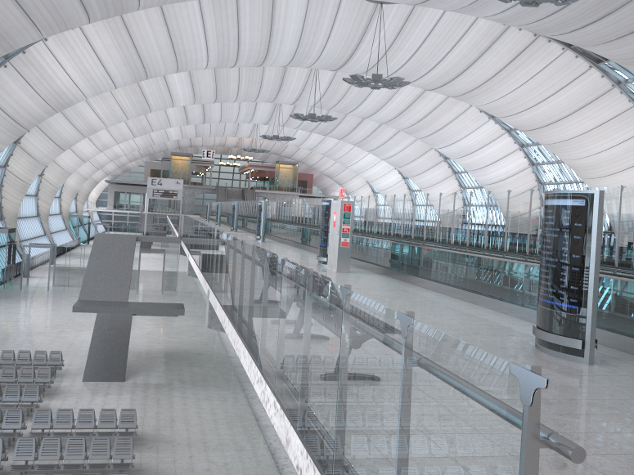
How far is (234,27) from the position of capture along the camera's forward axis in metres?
43.7

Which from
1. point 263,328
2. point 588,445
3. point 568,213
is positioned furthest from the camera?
point 568,213

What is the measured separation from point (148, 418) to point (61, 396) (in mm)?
3670

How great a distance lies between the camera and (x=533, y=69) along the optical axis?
47590 millimetres

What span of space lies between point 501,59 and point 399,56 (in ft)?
22.0

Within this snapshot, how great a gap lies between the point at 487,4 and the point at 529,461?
1371 inches

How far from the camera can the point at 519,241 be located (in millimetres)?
14770

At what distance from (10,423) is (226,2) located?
2925 centimetres

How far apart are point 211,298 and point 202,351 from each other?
20.5m

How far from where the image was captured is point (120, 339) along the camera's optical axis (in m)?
28.9

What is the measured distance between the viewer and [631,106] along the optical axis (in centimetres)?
4834

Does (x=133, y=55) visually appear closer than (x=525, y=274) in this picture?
No

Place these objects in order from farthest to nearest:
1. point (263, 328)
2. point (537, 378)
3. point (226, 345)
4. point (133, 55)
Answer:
point (133, 55) → point (226, 345) → point (263, 328) → point (537, 378)

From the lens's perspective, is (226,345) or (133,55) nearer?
(226,345)

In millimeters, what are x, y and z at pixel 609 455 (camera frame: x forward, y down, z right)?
(4664, 1402, 1876)

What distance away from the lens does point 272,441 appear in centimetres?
2075

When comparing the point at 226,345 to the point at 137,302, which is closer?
the point at 137,302

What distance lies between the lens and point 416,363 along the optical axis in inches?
106

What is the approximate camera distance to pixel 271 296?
20.2 feet

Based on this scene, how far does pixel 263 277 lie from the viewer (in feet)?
22.0

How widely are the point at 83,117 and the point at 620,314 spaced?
58.6m

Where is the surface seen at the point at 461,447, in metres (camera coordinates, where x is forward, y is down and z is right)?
(2.27, 0.65, 0.45)

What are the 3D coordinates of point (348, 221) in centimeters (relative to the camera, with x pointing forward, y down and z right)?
(1829, -39, 79)
